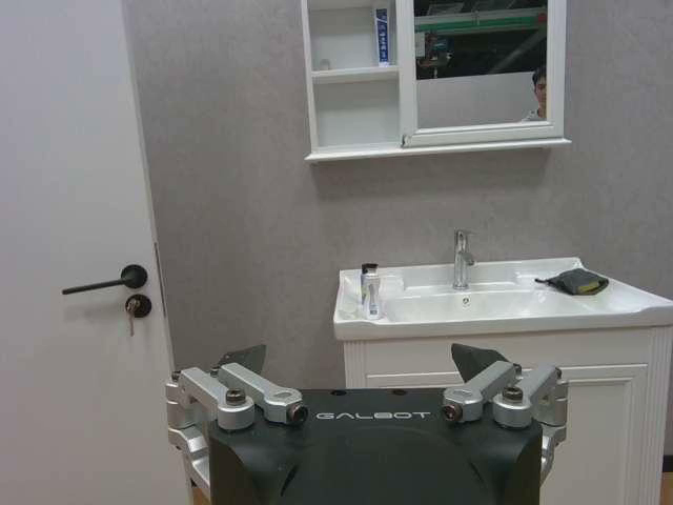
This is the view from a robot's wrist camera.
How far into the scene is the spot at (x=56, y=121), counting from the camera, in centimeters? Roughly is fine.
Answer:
85 cm
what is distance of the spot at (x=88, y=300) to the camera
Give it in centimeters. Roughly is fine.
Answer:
92 cm
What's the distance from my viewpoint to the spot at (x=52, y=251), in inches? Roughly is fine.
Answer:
35 in
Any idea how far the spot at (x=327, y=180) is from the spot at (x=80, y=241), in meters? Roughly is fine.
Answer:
0.74 m
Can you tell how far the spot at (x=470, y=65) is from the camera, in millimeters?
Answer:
1232 mm
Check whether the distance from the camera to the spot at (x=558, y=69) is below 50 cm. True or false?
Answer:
false
